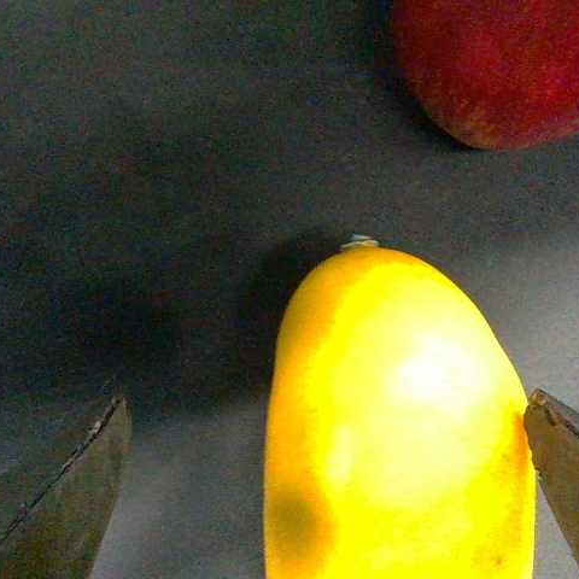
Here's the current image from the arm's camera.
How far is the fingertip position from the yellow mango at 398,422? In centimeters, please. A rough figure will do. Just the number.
2

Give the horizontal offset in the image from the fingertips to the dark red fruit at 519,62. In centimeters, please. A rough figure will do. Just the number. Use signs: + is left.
-5

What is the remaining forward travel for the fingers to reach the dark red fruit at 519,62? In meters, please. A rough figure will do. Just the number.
0.04

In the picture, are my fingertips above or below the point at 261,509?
above

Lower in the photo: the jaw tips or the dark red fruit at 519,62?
the jaw tips

